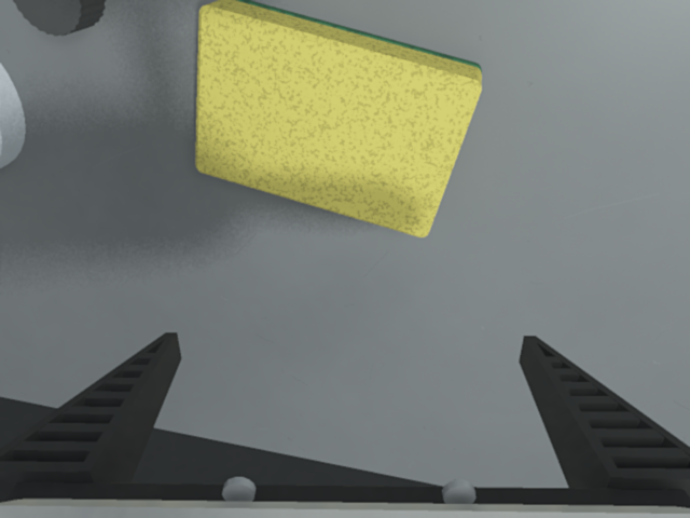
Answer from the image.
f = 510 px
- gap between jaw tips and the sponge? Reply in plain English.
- That's about 11.1 cm.
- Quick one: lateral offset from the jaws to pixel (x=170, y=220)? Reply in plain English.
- Probably 10.3 cm to the left.
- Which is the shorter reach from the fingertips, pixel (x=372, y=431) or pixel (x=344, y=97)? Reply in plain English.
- It would be pixel (x=344, y=97).
